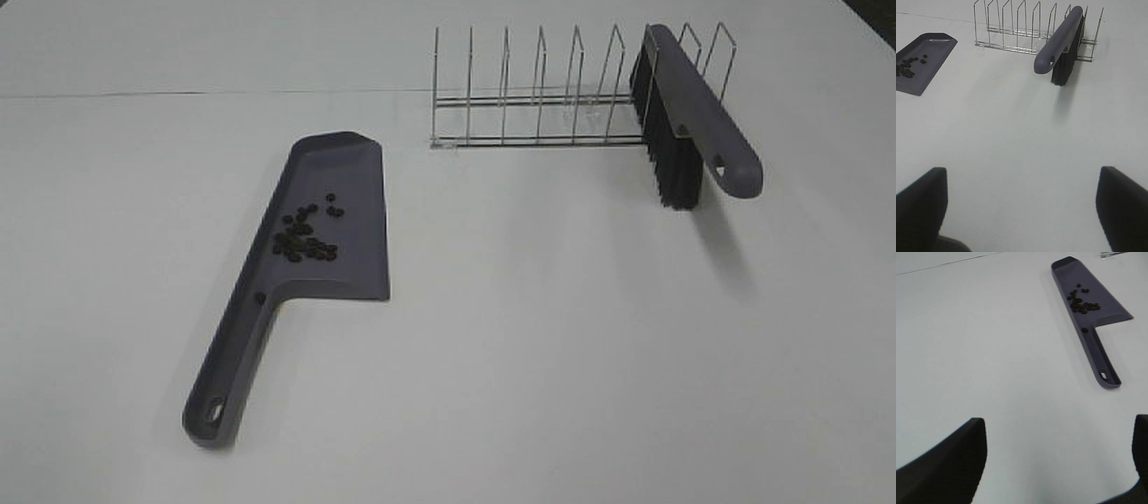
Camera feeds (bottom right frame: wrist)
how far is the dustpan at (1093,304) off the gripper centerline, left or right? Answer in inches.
right 3.0 inches
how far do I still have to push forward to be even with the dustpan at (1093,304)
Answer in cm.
42.5 centimetres
